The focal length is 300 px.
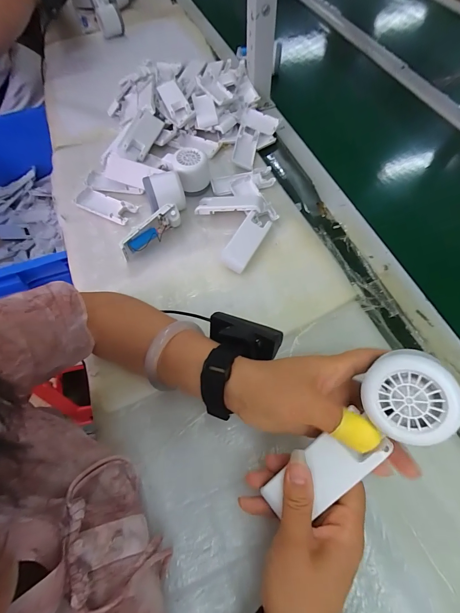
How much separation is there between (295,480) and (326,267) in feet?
0.92

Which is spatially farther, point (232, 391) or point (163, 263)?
point (163, 263)

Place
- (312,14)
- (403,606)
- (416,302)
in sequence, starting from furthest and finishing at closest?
(312,14) > (416,302) > (403,606)

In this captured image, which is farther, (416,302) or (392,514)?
(416,302)

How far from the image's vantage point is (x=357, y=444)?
0.688ft

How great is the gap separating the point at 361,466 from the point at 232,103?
61.4cm

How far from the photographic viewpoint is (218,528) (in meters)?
0.29

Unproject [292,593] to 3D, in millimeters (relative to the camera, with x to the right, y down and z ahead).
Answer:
(41, 186, 193)

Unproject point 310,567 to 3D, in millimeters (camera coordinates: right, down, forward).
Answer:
(53, 172, 197)

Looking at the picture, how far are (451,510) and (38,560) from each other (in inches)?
13.83

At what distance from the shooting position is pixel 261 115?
0.57m

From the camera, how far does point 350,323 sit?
14.83 inches

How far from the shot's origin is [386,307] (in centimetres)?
39.7

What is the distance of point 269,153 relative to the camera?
1.799ft

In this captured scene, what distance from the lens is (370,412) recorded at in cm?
20.5

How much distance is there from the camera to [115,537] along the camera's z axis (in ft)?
0.81

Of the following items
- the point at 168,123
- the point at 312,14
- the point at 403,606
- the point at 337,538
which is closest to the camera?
the point at 337,538

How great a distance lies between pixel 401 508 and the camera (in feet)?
0.95

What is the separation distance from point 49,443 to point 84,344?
95 millimetres

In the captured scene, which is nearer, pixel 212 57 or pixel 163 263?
pixel 163 263

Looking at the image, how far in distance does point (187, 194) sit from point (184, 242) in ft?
0.33

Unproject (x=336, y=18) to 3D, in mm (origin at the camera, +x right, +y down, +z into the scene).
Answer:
(318, -865, 895)

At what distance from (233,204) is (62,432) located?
36.3cm
